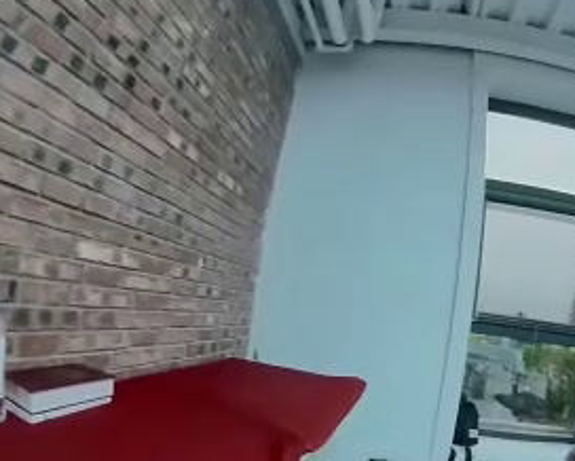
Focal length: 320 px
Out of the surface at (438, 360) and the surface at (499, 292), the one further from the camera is the surface at (499, 292).
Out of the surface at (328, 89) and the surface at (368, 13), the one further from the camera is the surface at (328, 89).
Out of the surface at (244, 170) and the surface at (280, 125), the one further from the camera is the surface at (280, 125).
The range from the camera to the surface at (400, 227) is 1.61 m.
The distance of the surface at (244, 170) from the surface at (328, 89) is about 0.83 m.
